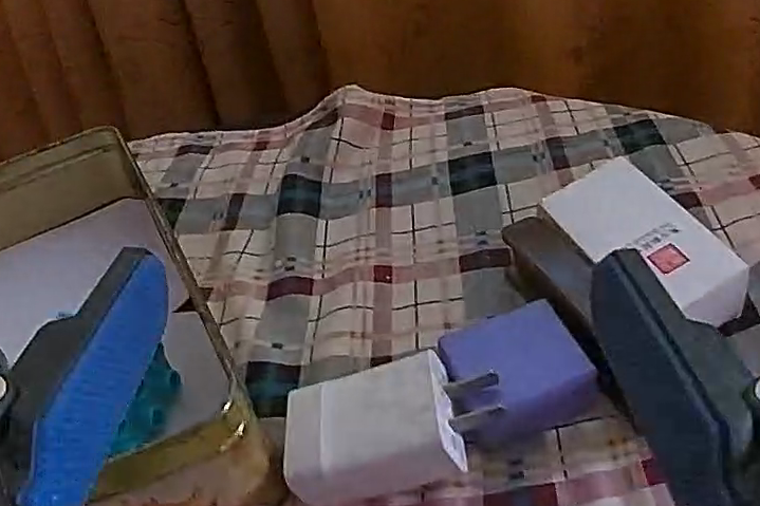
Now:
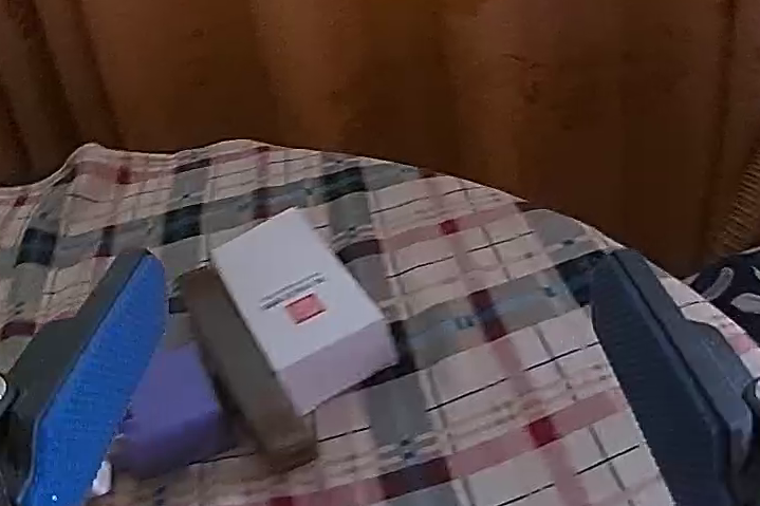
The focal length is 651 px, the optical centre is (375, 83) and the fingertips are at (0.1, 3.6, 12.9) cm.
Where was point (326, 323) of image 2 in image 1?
[693, 273]
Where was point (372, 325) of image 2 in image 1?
[740, 274]
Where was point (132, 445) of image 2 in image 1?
[504, 413]
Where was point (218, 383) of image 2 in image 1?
[584, 340]
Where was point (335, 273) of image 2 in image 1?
[687, 222]
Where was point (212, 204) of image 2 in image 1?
[502, 153]
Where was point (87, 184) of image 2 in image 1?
[351, 128]
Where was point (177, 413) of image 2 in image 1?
[549, 374]
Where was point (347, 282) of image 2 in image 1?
[703, 232]
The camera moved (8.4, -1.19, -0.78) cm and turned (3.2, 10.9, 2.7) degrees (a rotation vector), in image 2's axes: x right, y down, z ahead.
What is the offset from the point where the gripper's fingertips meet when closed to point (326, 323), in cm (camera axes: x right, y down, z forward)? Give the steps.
Same point in image 1: (693, 273)
Lens distortion: too large to triangulate
Estimated depth ≈ 20.2 cm
Right of the camera ≈ -1.6 cm
Down from the camera ≈ 7.8 cm
From the fingertips = (right, down, depth) − fingertips = (-1.6, 7.8, 20.2) − (0.1, 3.6, 12.9) = (-1.7, 4.2, 7.3) cm
Between the fingers? no
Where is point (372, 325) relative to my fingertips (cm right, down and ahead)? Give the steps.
Same point in image 1: (740, 274)
Lens distortion: too large to triangulate
Estimated depth ≈ 20.0 cm
Right of the camera ≈ -0.1 cm
Down from the camera ≈ 7.8 cm
From the fingertips = (right, down, depth) − fingertips = (-0.1, 7.8, 20.0) − (0.1, 3.6, 12.9) = (-0.2, 4.2, 7.1) cm
Between the fingers? no
